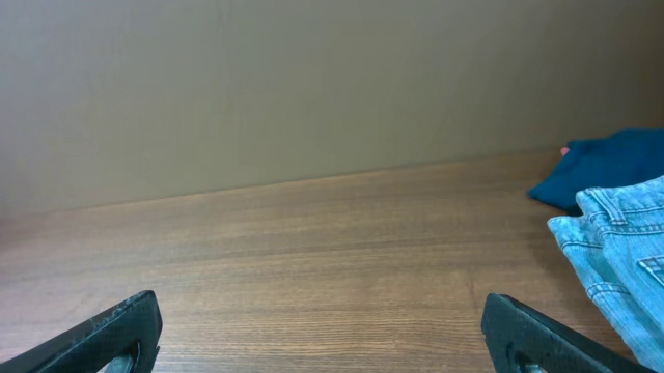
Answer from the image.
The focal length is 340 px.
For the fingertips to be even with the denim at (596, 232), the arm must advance 19.4 cm.
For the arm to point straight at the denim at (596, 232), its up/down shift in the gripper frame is 9.8 cm down.
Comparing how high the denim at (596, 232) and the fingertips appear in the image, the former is higher.
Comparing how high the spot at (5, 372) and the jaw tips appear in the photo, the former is lower.
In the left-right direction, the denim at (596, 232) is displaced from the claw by 24.8 cm right.
